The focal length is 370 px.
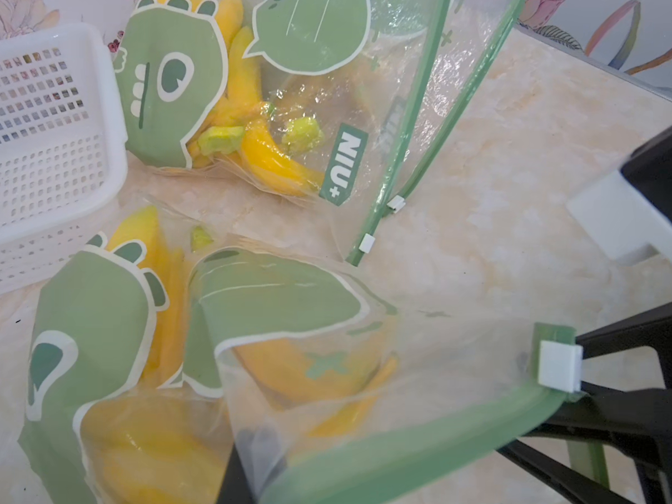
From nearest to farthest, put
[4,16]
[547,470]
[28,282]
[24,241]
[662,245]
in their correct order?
[662,245], [547,470], [24,241], [28,282], [4,16]

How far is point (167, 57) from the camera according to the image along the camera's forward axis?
1.003 feet

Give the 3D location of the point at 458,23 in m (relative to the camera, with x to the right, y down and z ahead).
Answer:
(0.110, -0.200, 0.376)

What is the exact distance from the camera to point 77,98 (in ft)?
1.247

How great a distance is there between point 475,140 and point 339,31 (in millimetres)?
198

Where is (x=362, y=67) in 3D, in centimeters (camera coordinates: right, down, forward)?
(2.0, -15.2, 33.6)

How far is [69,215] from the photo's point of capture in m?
0.226

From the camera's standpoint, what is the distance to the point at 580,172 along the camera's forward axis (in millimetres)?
432

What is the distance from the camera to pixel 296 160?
12.75 inches

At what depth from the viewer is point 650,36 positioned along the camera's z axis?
555 millimetres

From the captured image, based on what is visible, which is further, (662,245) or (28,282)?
(28,282)

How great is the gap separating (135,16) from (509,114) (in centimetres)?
41.5

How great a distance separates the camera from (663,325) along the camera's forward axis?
20.1 cm

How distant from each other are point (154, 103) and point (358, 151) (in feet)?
0.603

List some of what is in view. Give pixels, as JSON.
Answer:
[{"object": "white slider", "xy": [558, 366]}]

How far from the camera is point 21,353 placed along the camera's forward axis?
271 millimetres

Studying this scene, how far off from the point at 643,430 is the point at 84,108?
514 mm

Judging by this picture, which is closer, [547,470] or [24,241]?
[547,470]
